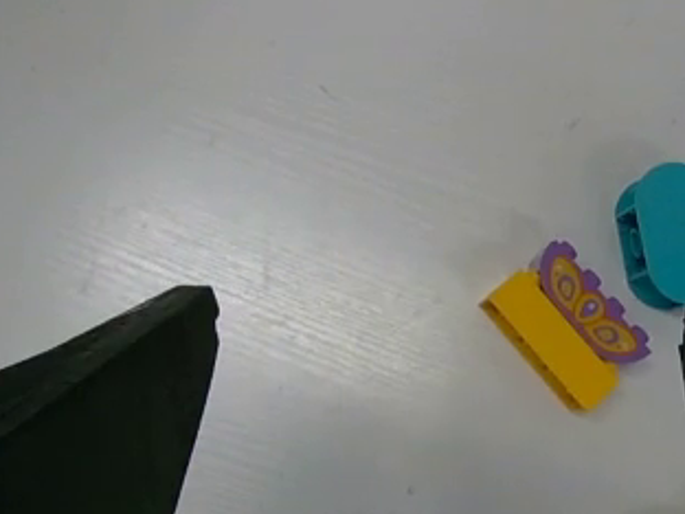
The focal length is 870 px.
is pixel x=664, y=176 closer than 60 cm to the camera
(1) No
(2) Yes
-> (2)
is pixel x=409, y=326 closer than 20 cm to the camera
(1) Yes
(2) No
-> (2)
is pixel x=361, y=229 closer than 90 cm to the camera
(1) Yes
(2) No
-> (1)
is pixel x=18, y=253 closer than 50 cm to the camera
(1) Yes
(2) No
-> (1)
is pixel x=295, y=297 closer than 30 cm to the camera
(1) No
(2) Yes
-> (1)
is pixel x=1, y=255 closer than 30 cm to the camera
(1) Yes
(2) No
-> (2)
